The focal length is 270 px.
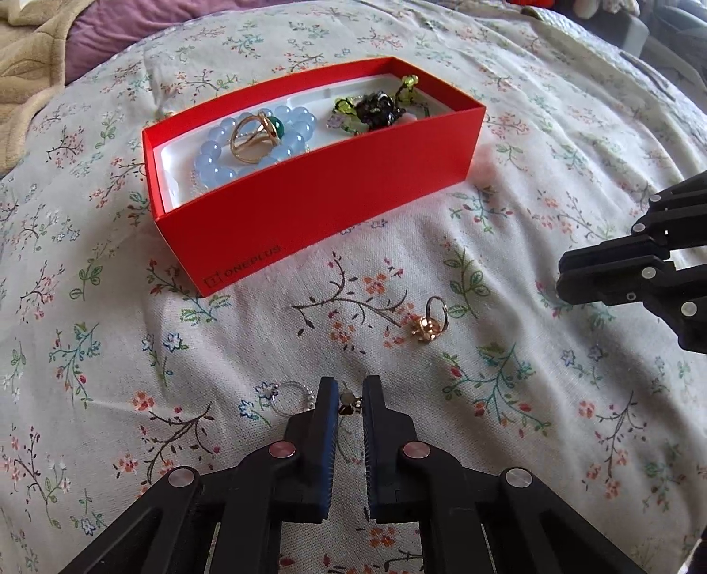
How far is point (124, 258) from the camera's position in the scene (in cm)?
15.6

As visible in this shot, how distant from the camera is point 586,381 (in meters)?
0.13

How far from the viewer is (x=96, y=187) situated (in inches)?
7.40

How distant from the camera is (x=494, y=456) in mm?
114

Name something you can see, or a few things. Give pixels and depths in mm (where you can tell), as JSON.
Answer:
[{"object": "blue bead bracelet", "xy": [283, 137]}, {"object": "gold ring", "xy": [427, 325]}, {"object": "clear ring", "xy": [290, 398]}, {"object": "red box", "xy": [309, 194], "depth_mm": 141}, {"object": "green-stoned ring", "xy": [259, 135]}, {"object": "bed", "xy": [530, 398], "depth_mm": 127}]

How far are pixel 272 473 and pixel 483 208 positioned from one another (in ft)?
0.59

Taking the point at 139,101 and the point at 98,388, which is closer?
the point at 98,388

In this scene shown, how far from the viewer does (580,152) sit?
0.22m

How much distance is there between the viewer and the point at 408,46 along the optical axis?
302 mm

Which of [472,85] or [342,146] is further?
[472,85]

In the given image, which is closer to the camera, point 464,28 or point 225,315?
point 225,315

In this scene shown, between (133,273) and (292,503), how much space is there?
0.501 ft

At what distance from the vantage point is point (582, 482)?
4.02 inches

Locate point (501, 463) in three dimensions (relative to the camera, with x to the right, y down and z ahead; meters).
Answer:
(0.062, 0.070, 0.112)

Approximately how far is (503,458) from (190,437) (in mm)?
133

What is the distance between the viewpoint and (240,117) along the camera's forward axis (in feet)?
0.54

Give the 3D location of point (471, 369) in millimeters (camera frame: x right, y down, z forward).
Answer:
(53, 33, 136)

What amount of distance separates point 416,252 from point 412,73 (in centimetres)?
13.3
